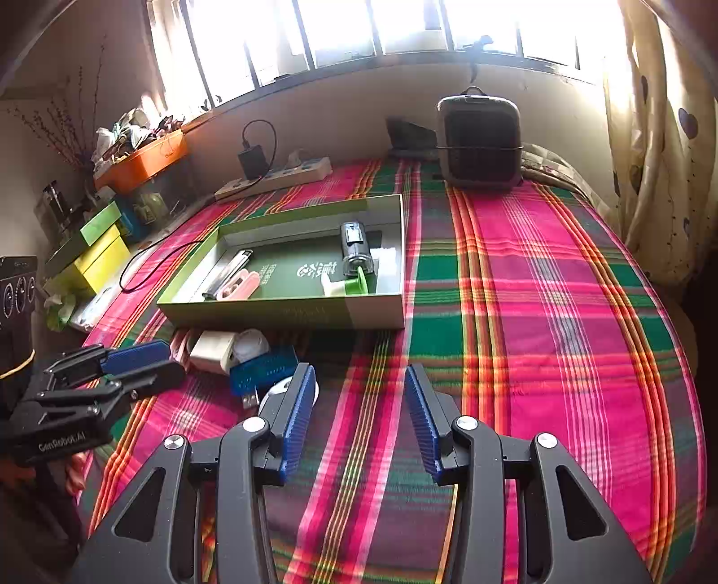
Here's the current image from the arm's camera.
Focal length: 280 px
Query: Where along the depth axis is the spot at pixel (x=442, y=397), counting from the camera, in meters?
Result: 0.091 meters
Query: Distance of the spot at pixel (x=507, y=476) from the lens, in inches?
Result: 2.5 inches
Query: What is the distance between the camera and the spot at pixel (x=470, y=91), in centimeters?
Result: 28.5 centimeters
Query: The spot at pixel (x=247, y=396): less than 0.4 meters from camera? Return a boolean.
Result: True
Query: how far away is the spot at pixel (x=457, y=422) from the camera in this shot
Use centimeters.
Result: 7.7 centimeters
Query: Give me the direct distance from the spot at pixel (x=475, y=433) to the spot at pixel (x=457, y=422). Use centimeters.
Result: 0.7 centimeters
